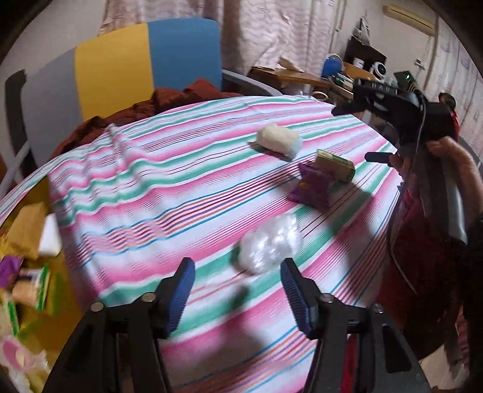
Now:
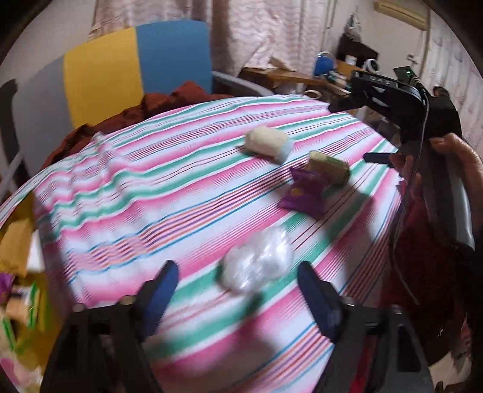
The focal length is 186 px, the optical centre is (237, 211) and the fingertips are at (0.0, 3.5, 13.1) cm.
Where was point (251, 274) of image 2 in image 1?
[265, 255]
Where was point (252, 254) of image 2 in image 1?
[266, 238]
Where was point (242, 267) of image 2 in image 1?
[256, 250]
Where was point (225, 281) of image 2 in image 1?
[241, 262]
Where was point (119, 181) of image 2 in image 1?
[136, 170]
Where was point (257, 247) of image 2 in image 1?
[270, 232]
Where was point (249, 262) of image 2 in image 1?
[262, 245]
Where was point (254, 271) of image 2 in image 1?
[268, 253]
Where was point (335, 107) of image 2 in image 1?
[340, 110]
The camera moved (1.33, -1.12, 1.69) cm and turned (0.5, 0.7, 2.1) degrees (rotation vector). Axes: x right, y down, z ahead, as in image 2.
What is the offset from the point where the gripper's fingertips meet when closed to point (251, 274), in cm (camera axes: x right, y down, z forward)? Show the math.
Match in image 1: (265, 255)
Lens distortion: small
Corrected for the turn = (265, 255) rotated by (-0.5, -0.7, -2.1) degrees = (264, 256)
Parallax in y = 256 - 274 = -18 px
Pixels from centre = 256 - 211 = 45 px
Depth = (focal length * move down - pixels from centre * move ahead) / parallax = (186 * (-1.12) - 45 * 1.69) / (-18) = (-208.32 - 76.05) / (-18) = -284.37 / (-18) = 15.8 cm
Right of the camera ≈ 1.3 cm
Down from the camera ≈ 5.6 cm
Offset = (right, down, depth) - fingertips = (1.3, 5.6, 15.8) - (0.0, 3.5, 13.1) = (1.3, 2.1, 2.7) cm
Between the fingers? no
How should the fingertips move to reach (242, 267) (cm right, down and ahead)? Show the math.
Match in image 1: (256, 250)
Lens distortion: too large to triangulate
Depth by eye ≈ 14.8 cm
Right of the camera = (x - centre x) * depth / focal length = (242 - 237) * 14.8 / 186 = 0.4 cm
Down from the camera = (y - centre y) * depth / focal length = (267 - 211) * 14.8 / 186 = 4.5 cm
Offset = (right, down, depth) - fingertips = (0.4, 4.5, 14.8) - (0.0, 3.5, 13.1) = (0.4, 1.0, 1.7) cm
Between the fingers? maybe
